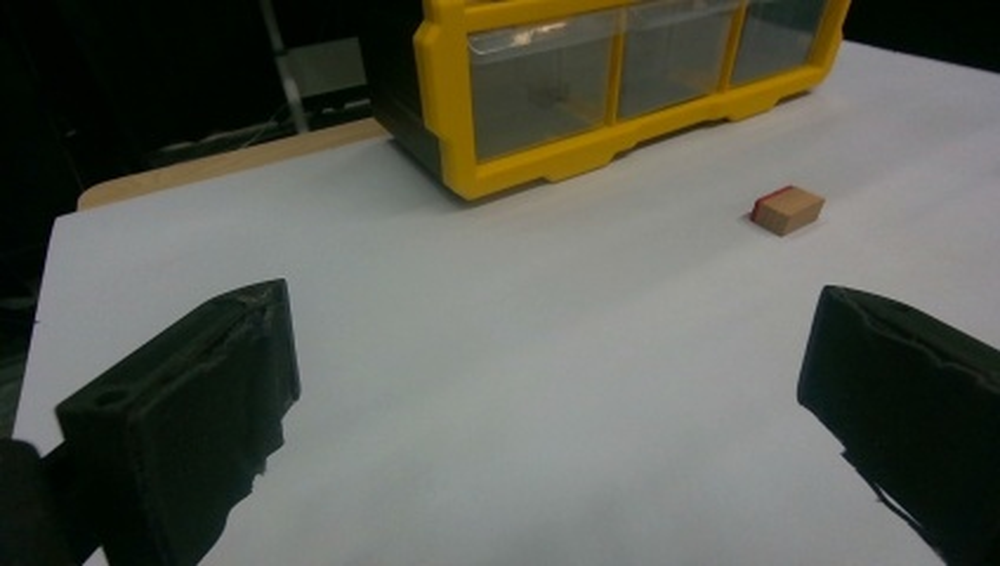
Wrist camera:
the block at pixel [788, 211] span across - 36 mm.
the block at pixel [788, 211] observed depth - 303 mm.
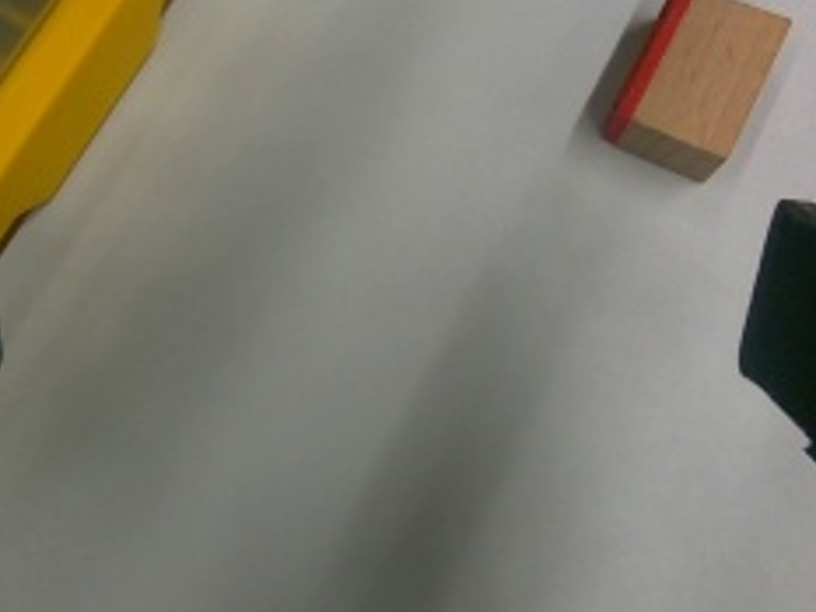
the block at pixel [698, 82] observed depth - 157 mm.
